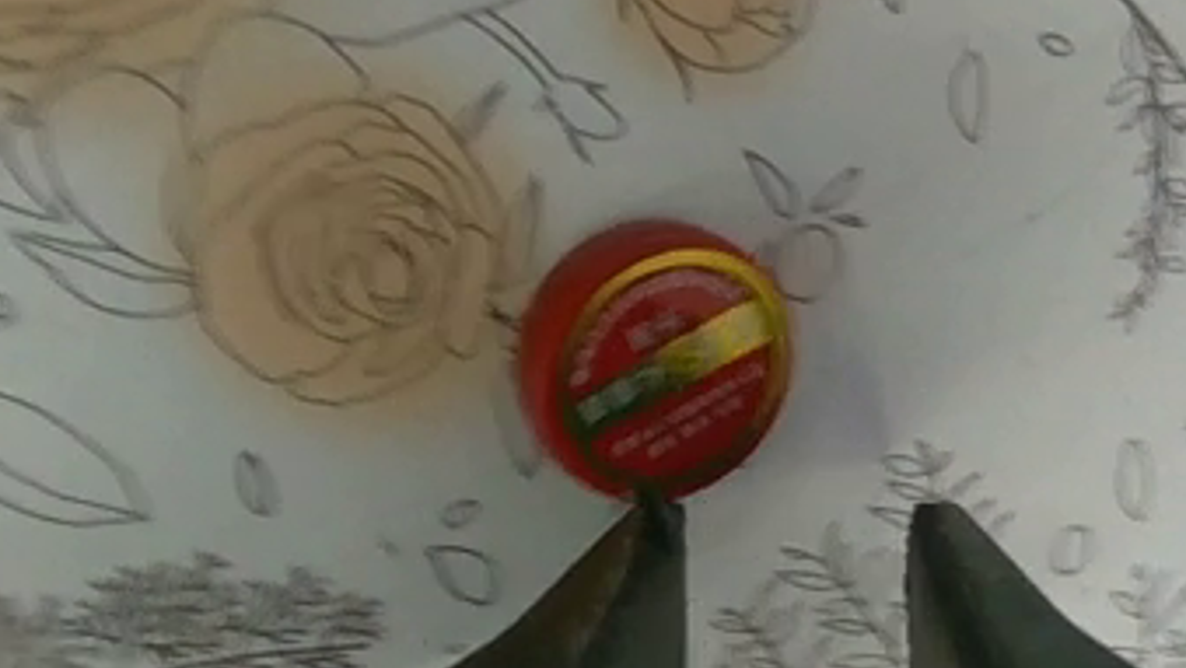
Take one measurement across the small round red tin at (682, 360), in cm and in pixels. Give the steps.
Real size ≈ 2.7 cm
Edge pixels: (516, 360), (792, 360)
Apparent size = 792 − 516 = 276 px
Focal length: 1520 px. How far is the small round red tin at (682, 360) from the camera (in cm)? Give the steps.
Distance from the camera = focal length × real size ÷ apparent size = 1520 × 2.7 ÷ 276 = 14.9 cm
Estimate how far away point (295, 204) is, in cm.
12.4
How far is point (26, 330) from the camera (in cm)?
11.7
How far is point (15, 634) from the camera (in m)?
0.125
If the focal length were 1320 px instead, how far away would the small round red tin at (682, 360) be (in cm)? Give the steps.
Distance from the camera = focal length × real size ÷ apparent size = 1320 × 2.7 ÷ 276 = 12.9 cm
